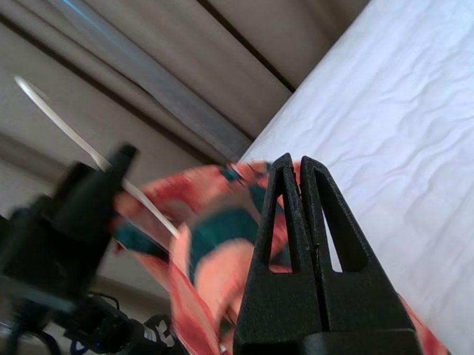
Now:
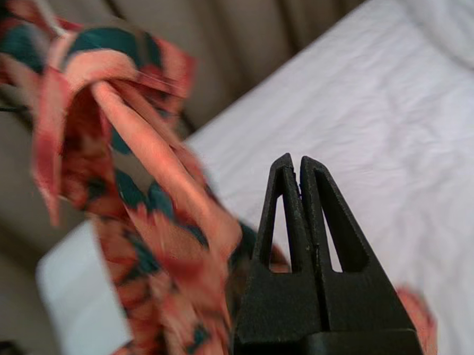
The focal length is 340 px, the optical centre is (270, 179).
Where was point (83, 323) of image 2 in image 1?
hidden
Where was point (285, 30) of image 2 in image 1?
out of view
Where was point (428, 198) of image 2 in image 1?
out of view
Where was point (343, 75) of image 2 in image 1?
out of view
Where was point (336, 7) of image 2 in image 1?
out of view
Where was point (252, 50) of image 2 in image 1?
out of view
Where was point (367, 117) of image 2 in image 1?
out of view
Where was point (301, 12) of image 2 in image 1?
out of view
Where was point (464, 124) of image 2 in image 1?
out of view
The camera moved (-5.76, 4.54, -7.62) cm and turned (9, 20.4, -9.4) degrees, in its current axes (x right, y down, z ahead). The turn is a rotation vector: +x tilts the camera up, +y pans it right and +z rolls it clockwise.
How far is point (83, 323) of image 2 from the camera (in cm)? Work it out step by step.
In image 1: hidden, so can't triangulate
Estimated depth ≈ 65.2 cm
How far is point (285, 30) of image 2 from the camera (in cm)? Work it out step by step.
In image 1: out of view, so can't triangulate
Estimated depth ≈ 143.4 cm
